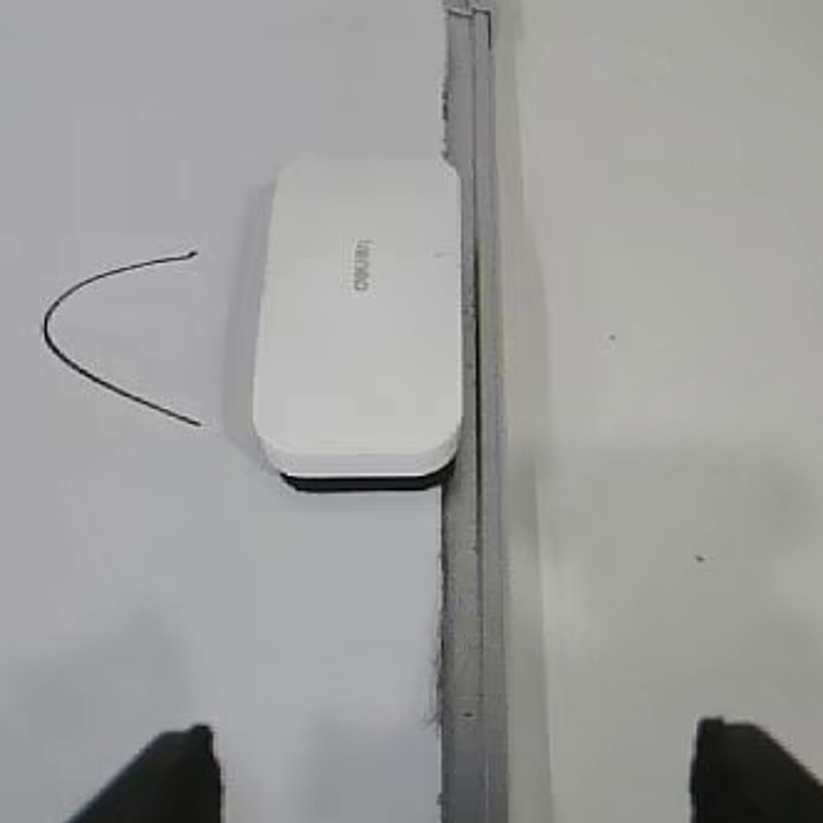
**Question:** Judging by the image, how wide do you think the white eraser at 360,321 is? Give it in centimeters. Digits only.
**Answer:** 6.0

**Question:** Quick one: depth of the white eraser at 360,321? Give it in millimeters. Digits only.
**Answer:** 369

